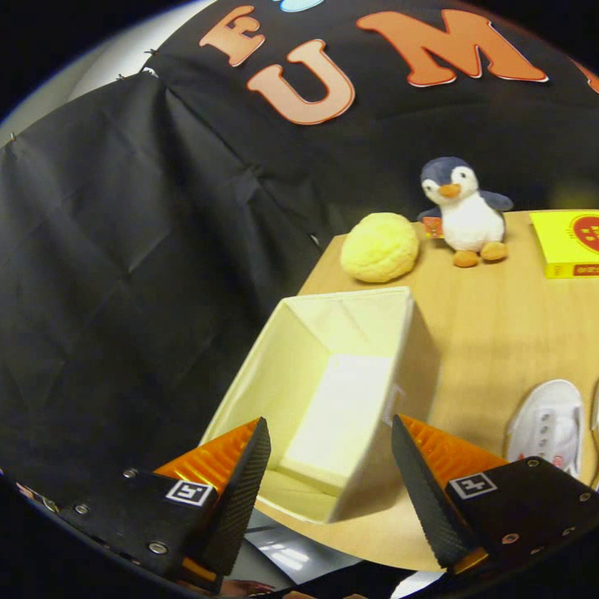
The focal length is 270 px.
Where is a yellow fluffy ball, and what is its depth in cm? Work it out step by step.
Position in the image: (379, 246)
Opposite edges: (346, 237), (416, 260)
Apparent span = √((416 - 346)² + (260 - 237)²) = 74 px
True span ≈ 14.5 cm
Depth = focal length × true span / apparent span = 270 × 14.5 / 74 = 52.9 cm
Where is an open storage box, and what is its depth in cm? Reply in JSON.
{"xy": [333, 390], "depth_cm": 41.4}
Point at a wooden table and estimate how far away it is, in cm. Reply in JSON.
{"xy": [500, 334], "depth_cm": 33.7}
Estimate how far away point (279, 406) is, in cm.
36.5
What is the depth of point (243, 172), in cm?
83.0
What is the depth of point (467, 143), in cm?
45.8
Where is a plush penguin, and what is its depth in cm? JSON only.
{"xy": [463, 210], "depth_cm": 40.3}
